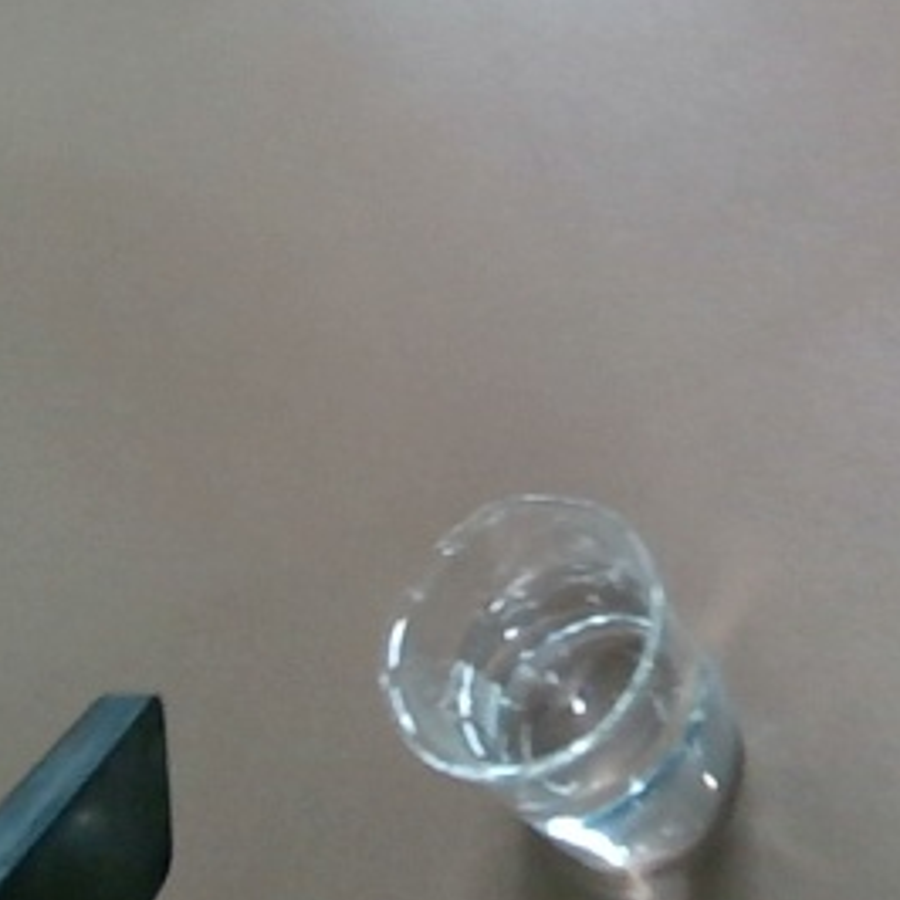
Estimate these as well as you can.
How long is the cup at (553, 688) in reality? No need to be exact.
7 centimetres.
Find the distance between the cup at (553, 688) and the camera. No need to be exact.
25 centimetres.
